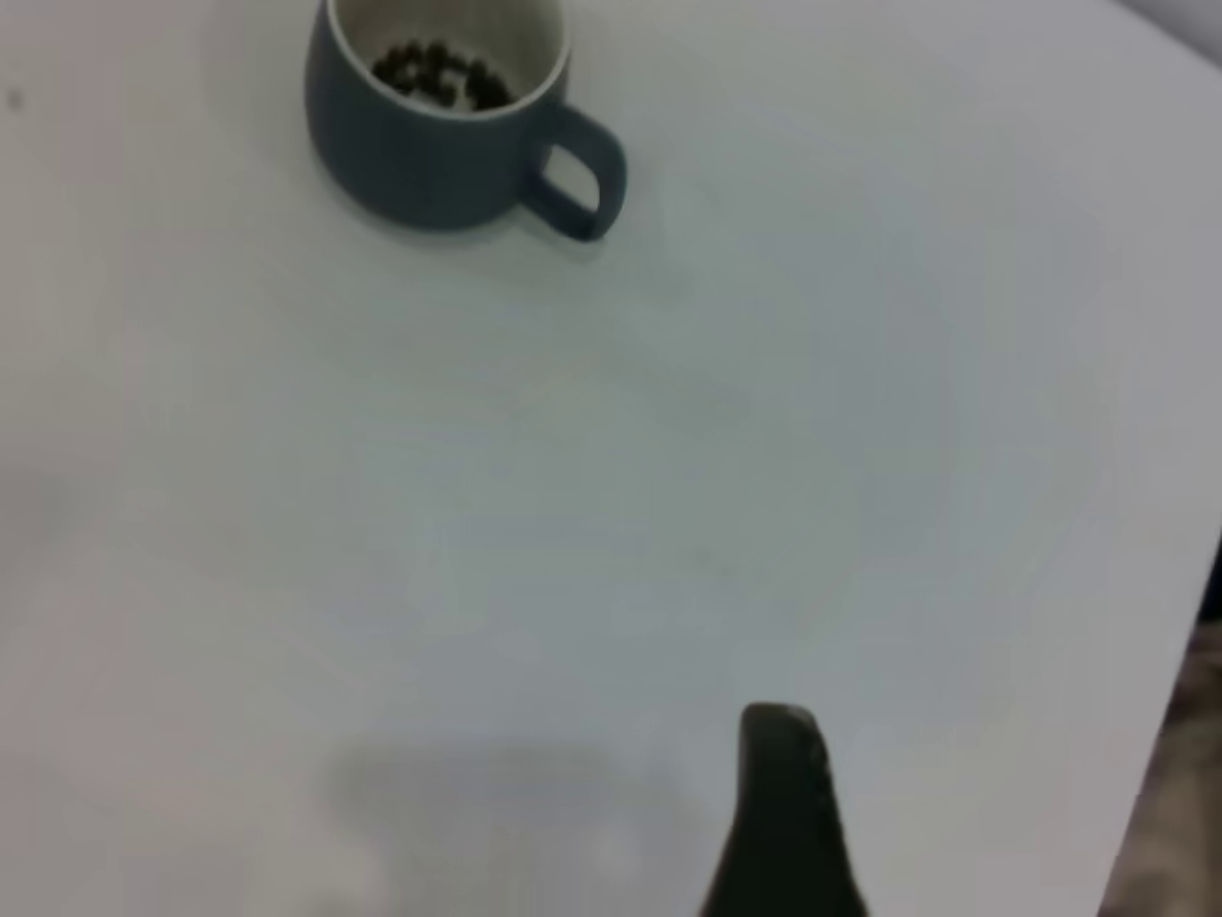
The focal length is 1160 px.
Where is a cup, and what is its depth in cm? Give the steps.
Location: (430, 167)
Edges: (308, 120), (590, 120)
Apparent size = 590 - 308 = 282 px
True size ~ 10.6 cm
Distance from the camera = focal length * true size / apparent size = 1160 * 10.6 / 282 = 43.6 cm
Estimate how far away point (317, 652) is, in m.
0.41
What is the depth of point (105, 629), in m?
0.40
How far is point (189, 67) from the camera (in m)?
0.46
